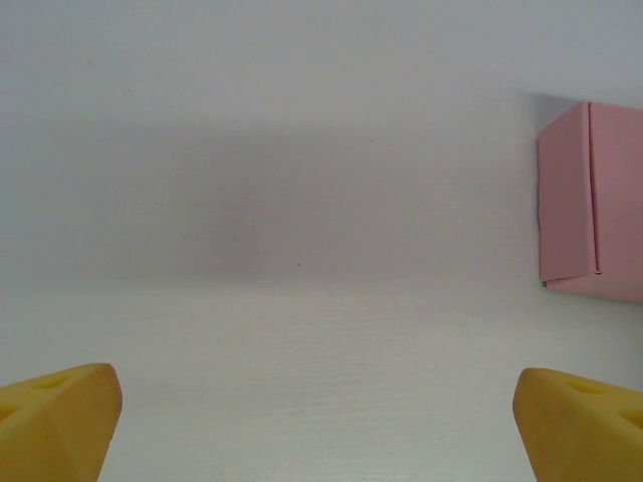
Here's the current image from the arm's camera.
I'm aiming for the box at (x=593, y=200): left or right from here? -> Right.
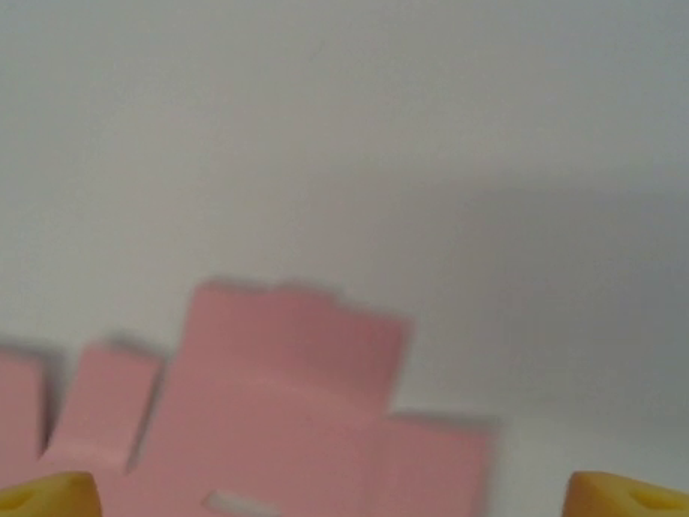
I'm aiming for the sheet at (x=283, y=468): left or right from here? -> Left.
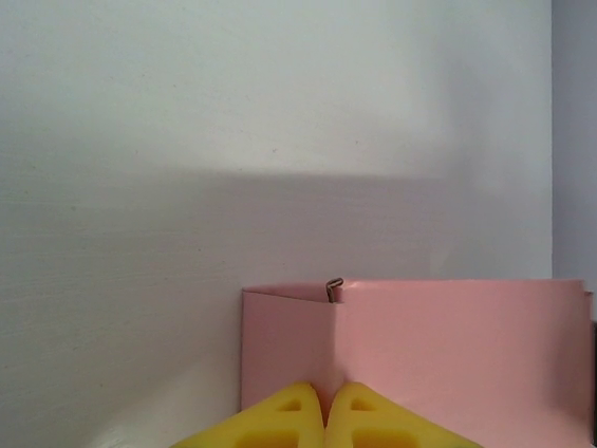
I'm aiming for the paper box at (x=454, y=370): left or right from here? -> Right.
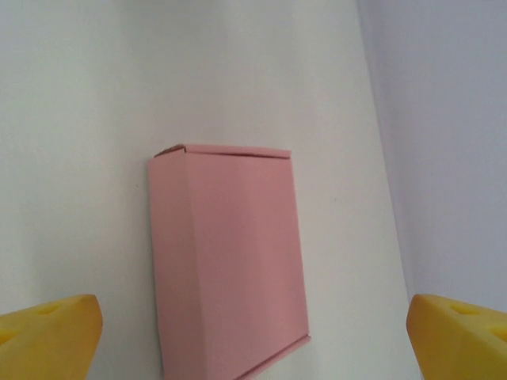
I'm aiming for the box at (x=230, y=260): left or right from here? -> Left.
